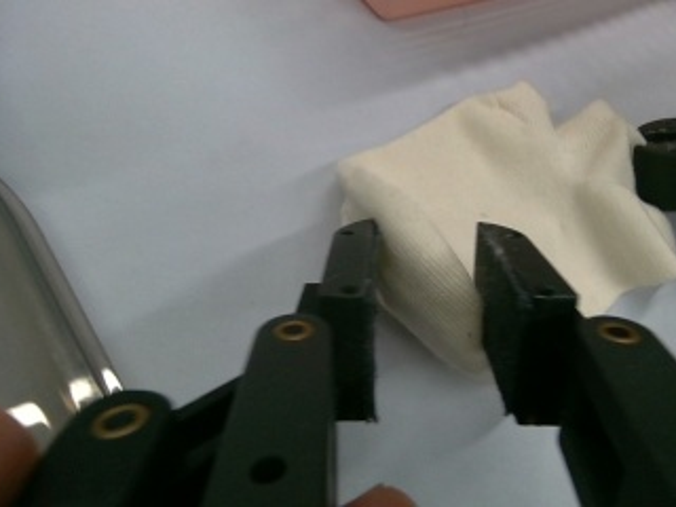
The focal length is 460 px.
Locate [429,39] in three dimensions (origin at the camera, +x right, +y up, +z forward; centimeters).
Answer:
(3.7, 8.5, 17.9)

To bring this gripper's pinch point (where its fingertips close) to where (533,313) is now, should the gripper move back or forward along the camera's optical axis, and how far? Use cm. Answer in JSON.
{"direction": "back", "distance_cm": 3.9}

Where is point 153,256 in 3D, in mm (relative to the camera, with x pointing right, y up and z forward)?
(-44, -1, 113)

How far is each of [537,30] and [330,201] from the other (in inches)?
5.80

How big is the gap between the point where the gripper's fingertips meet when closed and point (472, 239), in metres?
0.027

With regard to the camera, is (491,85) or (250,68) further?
(491,85)

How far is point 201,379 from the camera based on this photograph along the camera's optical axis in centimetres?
10.3

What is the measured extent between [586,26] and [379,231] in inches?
7.72

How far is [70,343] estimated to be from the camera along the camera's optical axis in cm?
9.9

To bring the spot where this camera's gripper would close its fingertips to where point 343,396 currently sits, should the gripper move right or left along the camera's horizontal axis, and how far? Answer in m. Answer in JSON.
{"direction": "left", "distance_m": 0.019}

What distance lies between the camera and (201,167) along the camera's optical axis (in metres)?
0.128

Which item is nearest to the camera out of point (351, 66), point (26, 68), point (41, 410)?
point (41, 410)

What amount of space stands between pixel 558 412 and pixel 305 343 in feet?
0.149

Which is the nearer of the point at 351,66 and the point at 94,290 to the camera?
the point at 94,290

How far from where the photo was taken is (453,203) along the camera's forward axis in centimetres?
13.5

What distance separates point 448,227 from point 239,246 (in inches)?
2.26

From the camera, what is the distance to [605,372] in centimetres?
5.8

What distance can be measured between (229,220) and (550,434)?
100mm

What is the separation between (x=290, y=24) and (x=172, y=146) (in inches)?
2.70

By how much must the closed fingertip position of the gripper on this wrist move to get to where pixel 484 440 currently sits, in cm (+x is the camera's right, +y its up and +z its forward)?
(1.6, -4.4, 0.0)

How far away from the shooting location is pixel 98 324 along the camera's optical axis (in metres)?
0.103

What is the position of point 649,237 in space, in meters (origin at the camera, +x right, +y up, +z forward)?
(0.094, 0.005, 0.130)

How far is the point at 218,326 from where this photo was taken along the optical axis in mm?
109

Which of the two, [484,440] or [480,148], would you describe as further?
[480,148]

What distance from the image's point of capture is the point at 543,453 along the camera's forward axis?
112 mm

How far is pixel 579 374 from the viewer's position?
6.6cm

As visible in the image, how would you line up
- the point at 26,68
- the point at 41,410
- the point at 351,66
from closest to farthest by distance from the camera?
the point at 41,410
the point at 26,68
the point at 351,66
